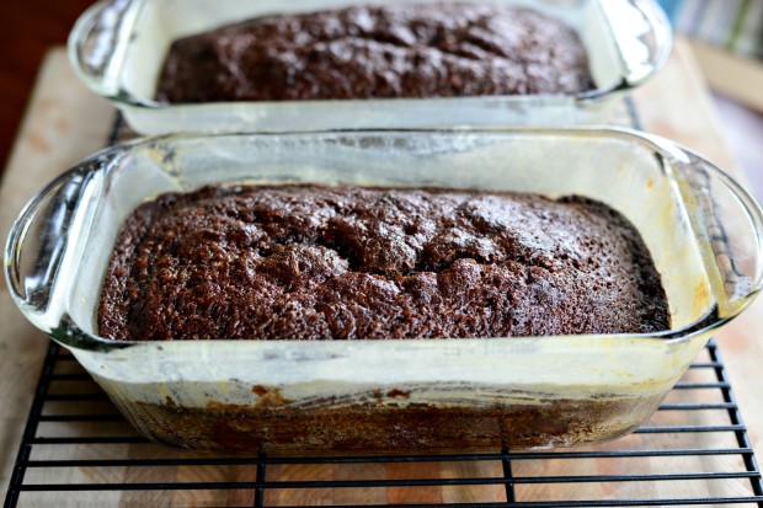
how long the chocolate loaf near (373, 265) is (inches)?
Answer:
8.0
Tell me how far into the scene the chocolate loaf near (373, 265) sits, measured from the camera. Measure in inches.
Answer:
17.5
